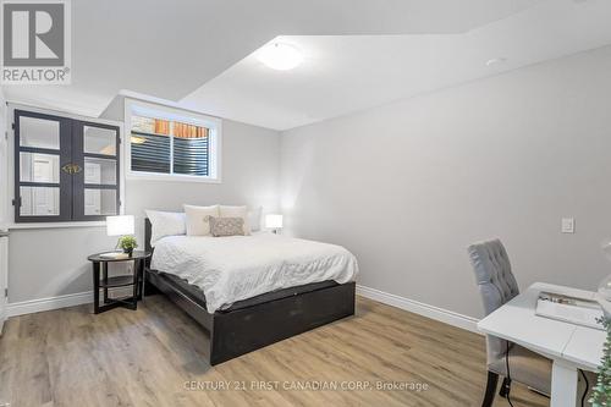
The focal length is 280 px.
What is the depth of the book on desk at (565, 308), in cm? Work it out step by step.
Endpoints: (536, 302), (603, 316)
True size ≈ 34.4 cm
Size in the image = √((603 - 536)² + (316 - 302)²) = 68 px
Depth = focal length × true size / size in the image = 280 × 34.4 / 68 = 141.6 cm
